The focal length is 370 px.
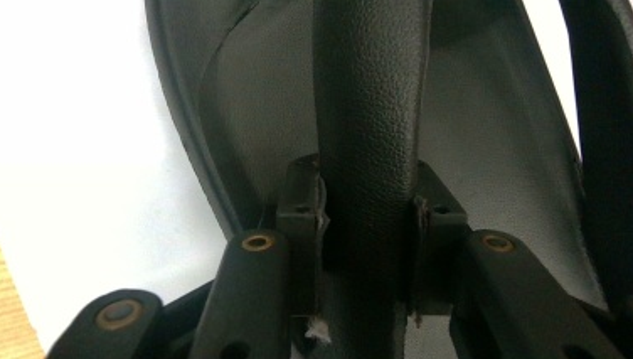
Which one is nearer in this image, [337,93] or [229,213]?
[337,93]

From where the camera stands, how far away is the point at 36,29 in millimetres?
127

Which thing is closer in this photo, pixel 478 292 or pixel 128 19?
pixel 478 292

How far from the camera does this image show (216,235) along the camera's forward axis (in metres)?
0.13

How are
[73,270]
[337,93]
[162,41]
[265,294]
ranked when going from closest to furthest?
[265,294] → [337,93] → [162,41] → [73,270]

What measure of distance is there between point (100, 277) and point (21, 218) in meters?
0.03

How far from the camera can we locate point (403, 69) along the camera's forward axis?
7.9 centimetres

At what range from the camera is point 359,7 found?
76 mm

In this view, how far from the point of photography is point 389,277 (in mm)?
87

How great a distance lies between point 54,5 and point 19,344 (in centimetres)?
13.3

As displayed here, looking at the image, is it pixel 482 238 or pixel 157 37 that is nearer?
pixel 482 238

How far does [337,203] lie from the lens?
3.41 inches

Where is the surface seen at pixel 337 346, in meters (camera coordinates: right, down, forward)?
(0.005, 0.043, 0.094)

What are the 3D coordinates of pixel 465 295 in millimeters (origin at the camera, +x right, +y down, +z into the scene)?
(30, 23, 73)

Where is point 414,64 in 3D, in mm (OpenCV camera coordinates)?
(22, -25, 79)

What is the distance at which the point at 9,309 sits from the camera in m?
0.15

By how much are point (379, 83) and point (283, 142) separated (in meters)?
0.05

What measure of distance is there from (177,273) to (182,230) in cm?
1.6

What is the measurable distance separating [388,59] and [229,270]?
0.175 feet

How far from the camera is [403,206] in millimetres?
84

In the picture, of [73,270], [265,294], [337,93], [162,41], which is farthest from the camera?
[73,270]

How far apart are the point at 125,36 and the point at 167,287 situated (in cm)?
9.0

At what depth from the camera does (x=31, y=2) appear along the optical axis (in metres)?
0.13
